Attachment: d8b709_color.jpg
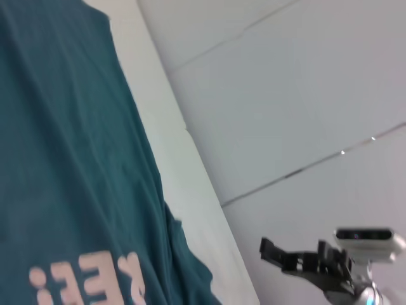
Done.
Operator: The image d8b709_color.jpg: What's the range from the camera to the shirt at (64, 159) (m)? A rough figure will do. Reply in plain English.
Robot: From the lens, the shirt at (64, 159) is about 0.36 m away.
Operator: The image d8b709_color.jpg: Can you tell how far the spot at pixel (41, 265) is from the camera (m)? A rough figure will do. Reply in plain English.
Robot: The distance between the lens and the spot at pixel (41, 265) is 0.28 m.
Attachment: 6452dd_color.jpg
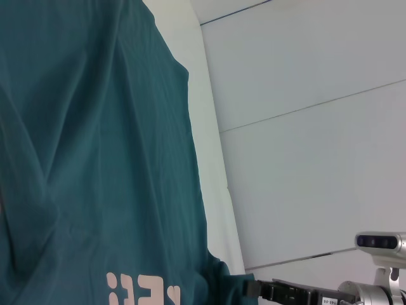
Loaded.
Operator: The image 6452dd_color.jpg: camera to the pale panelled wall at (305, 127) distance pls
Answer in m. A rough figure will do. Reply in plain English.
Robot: The distance between the camera and the pale panelled wall at (305, 127) comes out to 1.02 m.
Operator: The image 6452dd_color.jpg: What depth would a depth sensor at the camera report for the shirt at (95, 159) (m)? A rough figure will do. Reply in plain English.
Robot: The distance between the camera and the shirt at (95, 159) comes out to 0.34 m.
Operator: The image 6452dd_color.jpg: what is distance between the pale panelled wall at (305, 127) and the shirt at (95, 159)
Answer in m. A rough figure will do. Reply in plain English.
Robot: Between the pale panelled wall at (305, 127) and the shirt at (95, 159), the distance is 0.78 m.
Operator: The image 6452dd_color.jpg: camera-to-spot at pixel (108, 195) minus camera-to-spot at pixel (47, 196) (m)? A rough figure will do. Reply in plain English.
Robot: The additional distance from the camera to the spot at pixel (108, 195), beyond the spot at pixel (47, 196), is 0.12 m.
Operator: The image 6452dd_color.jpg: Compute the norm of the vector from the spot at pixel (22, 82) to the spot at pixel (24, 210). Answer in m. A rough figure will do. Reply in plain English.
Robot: The Euclidean distance from the spot at pixel (22, 82) to the spot at pixel (24, 210) measures 0.10 m.
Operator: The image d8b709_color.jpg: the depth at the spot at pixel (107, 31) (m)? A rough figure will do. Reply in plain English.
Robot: The camera is separated from the spot at pixel (107, 31) by 0.67 m.
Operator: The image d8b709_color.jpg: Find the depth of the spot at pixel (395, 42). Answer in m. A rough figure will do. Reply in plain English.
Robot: The spot at pixel (395, 42) sits 0.86 m from the camera.
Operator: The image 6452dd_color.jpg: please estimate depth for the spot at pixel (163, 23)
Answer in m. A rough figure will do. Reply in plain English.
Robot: Seen from the camera, the spot at pixel (163, 23) lies at a depth of 0.76 m.
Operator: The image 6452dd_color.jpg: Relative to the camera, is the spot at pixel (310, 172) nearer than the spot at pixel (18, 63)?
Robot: no
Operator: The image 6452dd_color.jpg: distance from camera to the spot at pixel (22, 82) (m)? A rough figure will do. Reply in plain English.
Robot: The camera sees the spot at pixel (22, 82) at a depth of 0.27 m.
